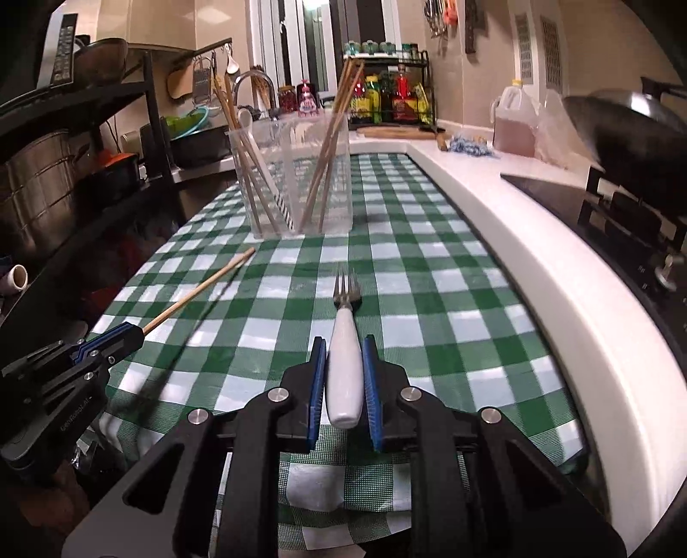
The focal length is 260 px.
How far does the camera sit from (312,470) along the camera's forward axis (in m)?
0.121

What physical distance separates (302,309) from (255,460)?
0.182 m

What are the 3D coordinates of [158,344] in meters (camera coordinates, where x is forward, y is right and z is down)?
(0.202, -0.177, 0.061)

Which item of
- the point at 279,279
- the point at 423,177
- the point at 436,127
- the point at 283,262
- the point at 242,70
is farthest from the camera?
the point at 242,70

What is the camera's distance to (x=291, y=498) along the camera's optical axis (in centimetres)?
10.5

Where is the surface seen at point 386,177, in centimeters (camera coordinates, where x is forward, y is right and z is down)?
(54.9, 9.5, -23.0)

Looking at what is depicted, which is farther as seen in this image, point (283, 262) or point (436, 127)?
point (436, 127)

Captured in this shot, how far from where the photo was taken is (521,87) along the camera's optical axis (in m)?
0.489

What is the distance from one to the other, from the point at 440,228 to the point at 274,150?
236mm

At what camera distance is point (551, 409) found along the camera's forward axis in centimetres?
12.4

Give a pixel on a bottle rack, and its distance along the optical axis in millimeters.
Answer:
[387, 95], 976 millimeters

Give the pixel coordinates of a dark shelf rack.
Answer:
[92, 104]

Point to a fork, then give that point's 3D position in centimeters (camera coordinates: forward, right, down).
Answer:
(345, 344), at (12.6, 0.1, 3.1)

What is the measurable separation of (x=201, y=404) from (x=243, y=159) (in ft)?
0.904

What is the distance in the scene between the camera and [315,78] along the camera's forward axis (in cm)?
109.7

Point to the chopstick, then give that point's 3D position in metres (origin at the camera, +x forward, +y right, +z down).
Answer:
(198, 292), at (0.239, -0.148, 0.012)

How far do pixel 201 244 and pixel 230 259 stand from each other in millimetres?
93

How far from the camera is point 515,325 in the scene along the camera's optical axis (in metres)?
0.190

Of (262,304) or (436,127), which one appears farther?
(436,127)

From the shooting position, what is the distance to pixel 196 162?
2.287 ft

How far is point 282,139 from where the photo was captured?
0.892 feet
